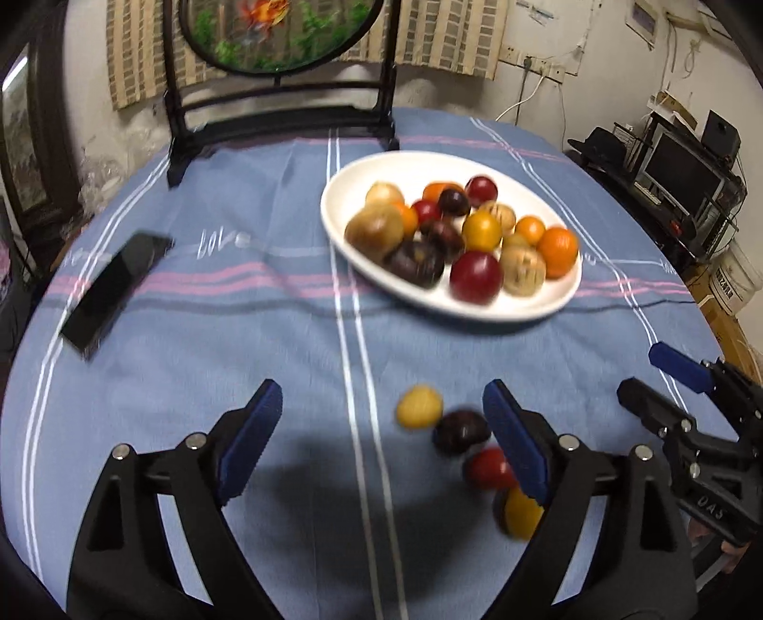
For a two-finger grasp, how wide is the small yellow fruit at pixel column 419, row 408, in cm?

~2.6 centimeters.

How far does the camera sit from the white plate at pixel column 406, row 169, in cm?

~32.1 centimeters.

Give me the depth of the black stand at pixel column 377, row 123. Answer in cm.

~41.1 centimeters.

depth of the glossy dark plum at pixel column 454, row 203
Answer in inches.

~9.3 inches.

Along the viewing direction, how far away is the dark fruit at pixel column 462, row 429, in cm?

~14.5 centimeters.

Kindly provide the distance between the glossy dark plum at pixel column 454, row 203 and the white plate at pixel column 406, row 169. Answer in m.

~0.115 meters.

